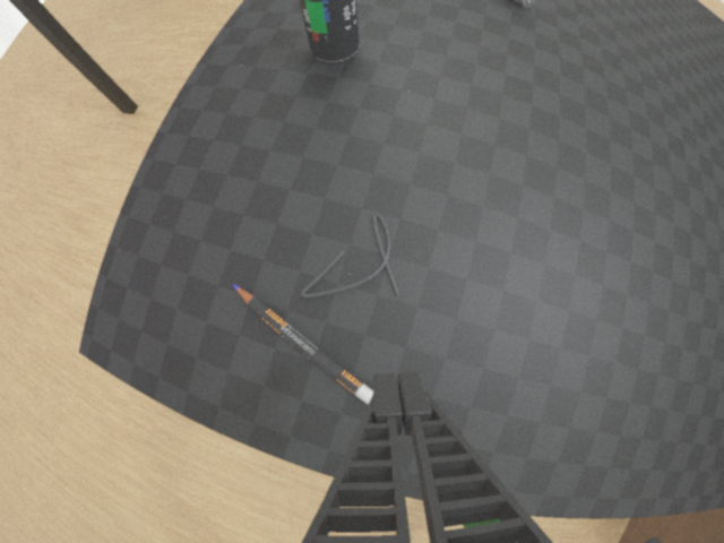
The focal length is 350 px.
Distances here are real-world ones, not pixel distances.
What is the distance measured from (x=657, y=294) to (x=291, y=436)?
1.223 ft

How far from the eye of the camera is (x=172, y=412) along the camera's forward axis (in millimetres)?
1087

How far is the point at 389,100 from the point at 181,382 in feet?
1.07

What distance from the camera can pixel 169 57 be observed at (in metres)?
1.40

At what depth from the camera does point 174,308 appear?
0.919 ft

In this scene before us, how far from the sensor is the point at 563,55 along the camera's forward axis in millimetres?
314

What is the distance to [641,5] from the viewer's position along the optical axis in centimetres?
34.1

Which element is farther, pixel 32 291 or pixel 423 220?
pixel 32 291

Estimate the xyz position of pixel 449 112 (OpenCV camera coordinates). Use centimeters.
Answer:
(8.4, -15.2, 30.2)

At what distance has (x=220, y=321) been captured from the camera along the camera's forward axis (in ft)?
0.91

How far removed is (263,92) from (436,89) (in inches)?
6.91

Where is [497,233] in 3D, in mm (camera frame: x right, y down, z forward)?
(115, -32, 279)

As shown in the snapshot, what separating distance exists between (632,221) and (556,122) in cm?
12.9

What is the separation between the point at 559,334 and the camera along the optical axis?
262mm

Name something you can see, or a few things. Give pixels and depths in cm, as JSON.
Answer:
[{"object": "can", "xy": [332, 28], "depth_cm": 26.8}, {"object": "pen", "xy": [307, 346], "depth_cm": 25.9}]

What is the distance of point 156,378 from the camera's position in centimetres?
26.9

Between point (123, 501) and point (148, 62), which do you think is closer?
point (123, 501)

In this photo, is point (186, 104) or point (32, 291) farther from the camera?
point (32, 291)
